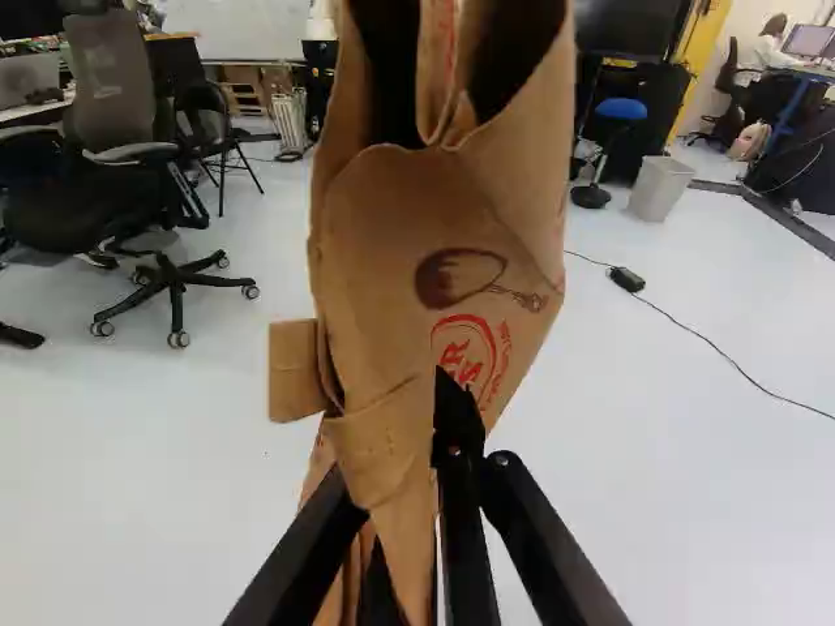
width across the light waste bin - 0.32 m.
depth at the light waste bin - 2.18 m.
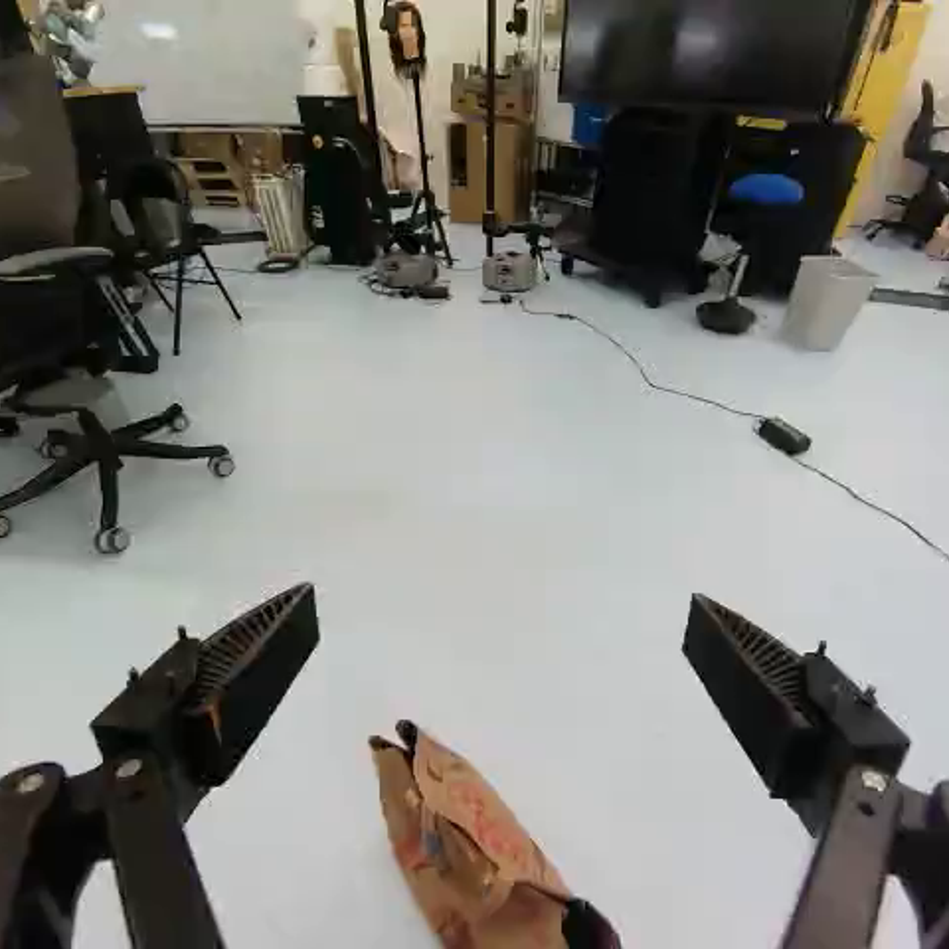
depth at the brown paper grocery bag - 0.54 m.
